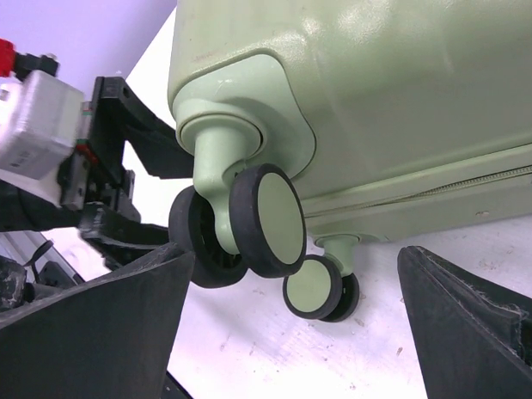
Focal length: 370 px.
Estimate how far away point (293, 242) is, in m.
0.177
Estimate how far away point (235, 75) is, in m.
0.163
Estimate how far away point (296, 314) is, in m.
0.321
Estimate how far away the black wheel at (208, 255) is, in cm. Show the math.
Real size ~ 4.8 cm
Endpoints: (175, 200), (226, 285)
Size in pixels = sqrt((226 - 175)**2 + (285 - 200)**2) = 99 px
Distance from the camera = focal length * real size / size in pixels = 370 * 4.8 / 99 = 17.9 cm
